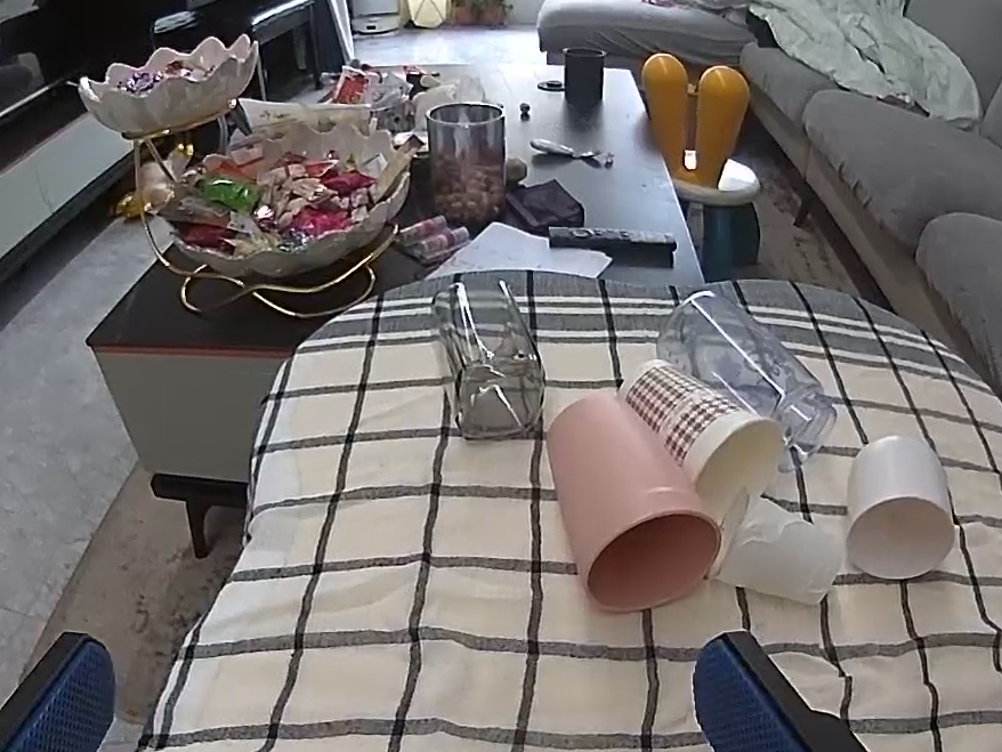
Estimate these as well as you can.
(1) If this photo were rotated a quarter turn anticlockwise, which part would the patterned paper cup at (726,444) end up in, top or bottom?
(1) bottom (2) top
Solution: 2
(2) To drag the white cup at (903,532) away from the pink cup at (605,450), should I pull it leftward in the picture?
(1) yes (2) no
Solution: 2
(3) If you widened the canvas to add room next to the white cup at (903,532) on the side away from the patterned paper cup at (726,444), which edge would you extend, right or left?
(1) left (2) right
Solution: 2
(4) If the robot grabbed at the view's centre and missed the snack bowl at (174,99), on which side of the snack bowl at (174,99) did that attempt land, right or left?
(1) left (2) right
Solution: 2
